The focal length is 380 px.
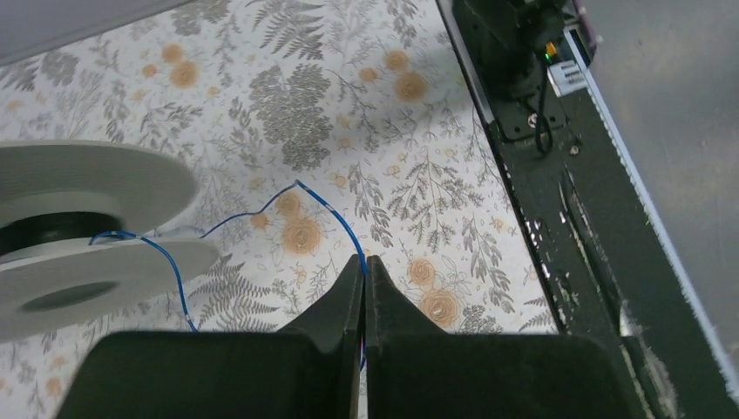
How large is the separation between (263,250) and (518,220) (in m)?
0.290

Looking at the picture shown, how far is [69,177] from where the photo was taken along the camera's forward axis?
226 millimetres

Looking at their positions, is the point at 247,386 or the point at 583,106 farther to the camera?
the point at 583,106

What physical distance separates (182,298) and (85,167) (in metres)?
0.239

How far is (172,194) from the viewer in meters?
0.300

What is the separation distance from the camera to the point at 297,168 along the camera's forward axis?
17.76 inches

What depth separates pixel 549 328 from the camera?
378 mm

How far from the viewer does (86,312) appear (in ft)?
0.940

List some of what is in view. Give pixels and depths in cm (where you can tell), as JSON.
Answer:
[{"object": "thin blue cable", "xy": [354, 238]}, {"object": "spool", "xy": [87, 174], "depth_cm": 23.2}]

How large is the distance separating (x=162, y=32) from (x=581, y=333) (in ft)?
2.118

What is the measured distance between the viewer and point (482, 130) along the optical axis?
1.416ft

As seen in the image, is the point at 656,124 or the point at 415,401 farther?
the point at 656,124

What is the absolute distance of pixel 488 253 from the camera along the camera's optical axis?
0.401m

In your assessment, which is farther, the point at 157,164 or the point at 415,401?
the point at 157,164

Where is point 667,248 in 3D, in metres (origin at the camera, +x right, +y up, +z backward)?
(0.302, -0.036, -0.378)

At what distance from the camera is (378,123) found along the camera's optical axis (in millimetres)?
450

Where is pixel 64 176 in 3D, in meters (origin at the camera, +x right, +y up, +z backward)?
(-0.186, 0.022, -0.224)

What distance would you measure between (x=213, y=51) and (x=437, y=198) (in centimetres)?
36.2
